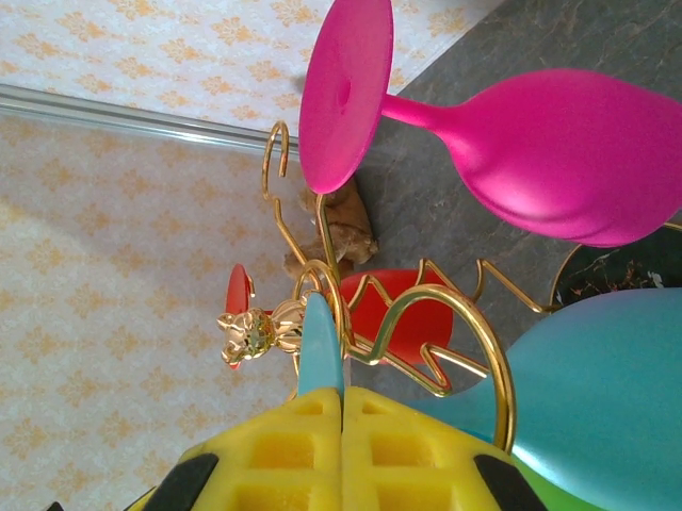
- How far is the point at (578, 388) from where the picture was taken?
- That's 12.6 cm.
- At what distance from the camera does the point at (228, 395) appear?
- Somewhere near 77.8 cm.
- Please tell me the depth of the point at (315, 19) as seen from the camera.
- 53.6 cm or so.
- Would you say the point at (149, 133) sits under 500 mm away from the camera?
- no
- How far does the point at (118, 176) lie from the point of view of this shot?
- 75.0 cm or so.
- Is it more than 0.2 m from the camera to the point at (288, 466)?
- no
